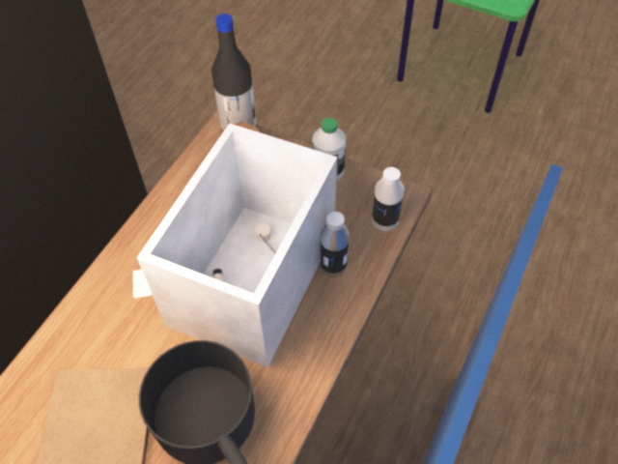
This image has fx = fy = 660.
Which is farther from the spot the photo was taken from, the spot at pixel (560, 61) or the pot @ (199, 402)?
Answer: The spot at pixel (560, 61)
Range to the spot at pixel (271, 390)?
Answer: Around 43.0 inches
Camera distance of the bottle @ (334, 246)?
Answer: Around 44.4 inches
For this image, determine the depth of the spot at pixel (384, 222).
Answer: Around 49.3 inches
